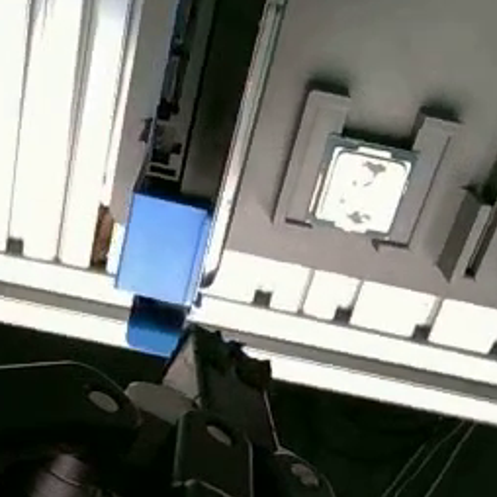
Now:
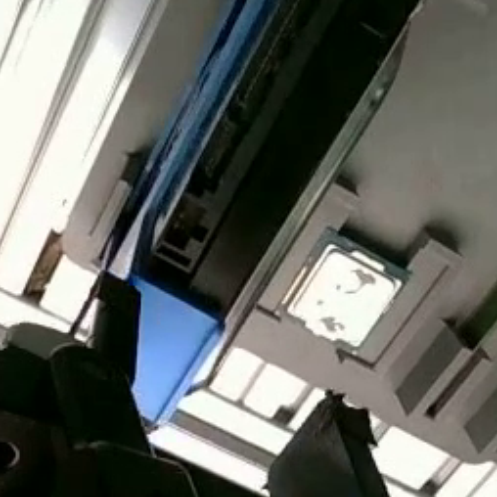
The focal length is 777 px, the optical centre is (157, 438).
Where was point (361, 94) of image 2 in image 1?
[263, 4]
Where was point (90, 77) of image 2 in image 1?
[100, 59]
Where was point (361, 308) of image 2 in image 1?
[380, 196]
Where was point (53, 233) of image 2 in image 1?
[103, 207]
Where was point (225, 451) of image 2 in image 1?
[304, 360]
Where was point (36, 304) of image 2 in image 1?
[102, 271]
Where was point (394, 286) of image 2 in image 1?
[405, 168]
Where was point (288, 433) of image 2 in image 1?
[352, 330]
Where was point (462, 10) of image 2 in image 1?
out of view
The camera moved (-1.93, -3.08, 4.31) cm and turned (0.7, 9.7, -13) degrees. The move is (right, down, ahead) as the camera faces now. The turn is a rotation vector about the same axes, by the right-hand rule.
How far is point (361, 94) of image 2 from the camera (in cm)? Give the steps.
Same point in image 1: (263, 4)
Lens distortion: too large to triangulate
Estimated depth ≈ 13.3 cm
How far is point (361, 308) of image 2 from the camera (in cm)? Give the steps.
Same point in image 1: (380, 196)
Lens distortion: small
Without the rotation = (380, 196) rotated by (-0.7, -9.7, 13) degrees = (289, 255)
Disparity in x = 289 - 361 = -72 px
Pixels from centre = 289 - 157 = 132 px
Depth = (focal length · move right - pixels from centre · move ahead) / disparity = (777 · (-1.93) - 132 · 4.31) / (-72) = (-1499.61 - 568.92) / (-72) = -2068.53 / (-72) = 28.7 cm
